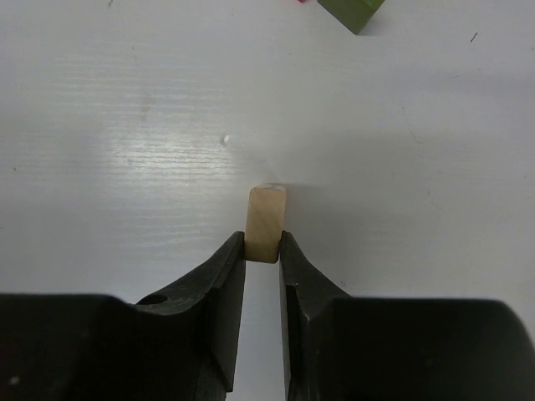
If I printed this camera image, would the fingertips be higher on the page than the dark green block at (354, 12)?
No.
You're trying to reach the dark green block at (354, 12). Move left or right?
Right.
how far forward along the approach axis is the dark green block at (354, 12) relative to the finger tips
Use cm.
9.7 cm.
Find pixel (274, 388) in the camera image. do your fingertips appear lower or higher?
Higher.
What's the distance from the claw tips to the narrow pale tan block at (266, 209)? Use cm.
2.5 cm.
